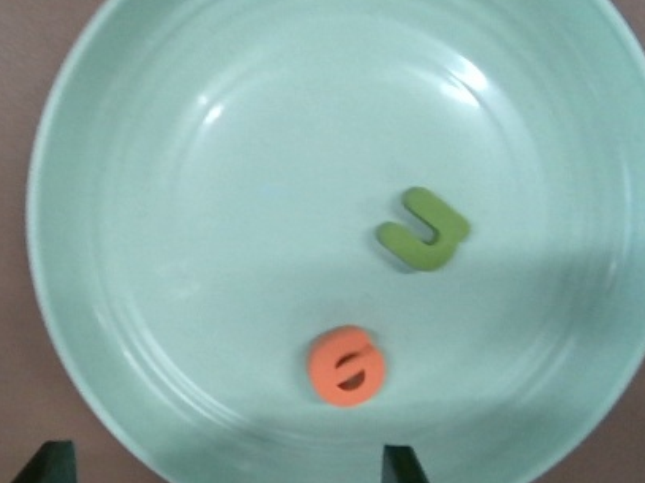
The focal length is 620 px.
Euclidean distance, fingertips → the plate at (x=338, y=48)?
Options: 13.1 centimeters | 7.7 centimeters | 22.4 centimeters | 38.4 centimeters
13.1 centimeters
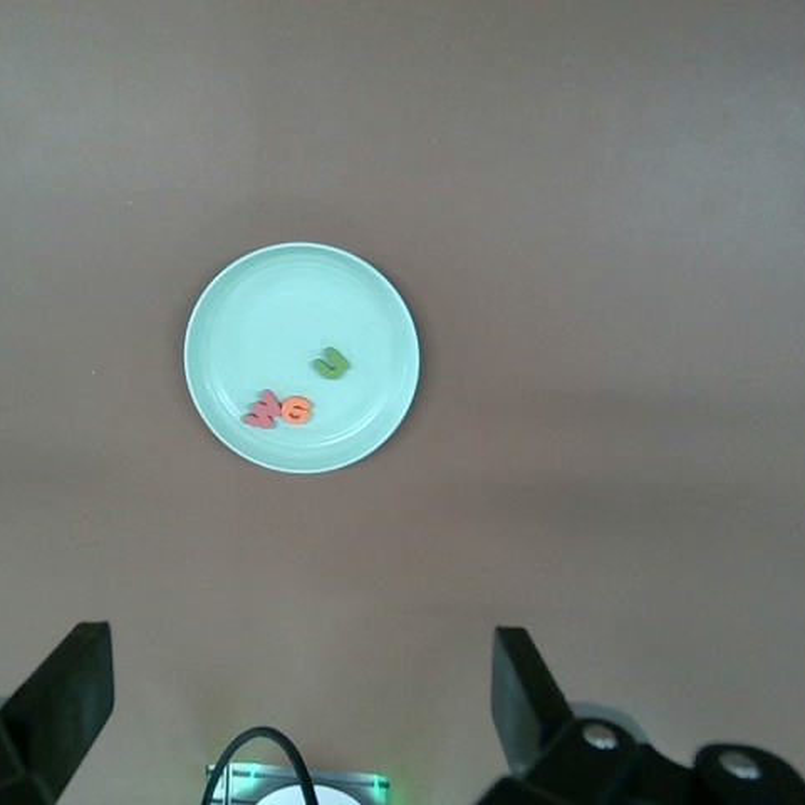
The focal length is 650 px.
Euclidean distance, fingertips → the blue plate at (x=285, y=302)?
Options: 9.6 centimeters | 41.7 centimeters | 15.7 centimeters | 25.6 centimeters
41.7 centimeters
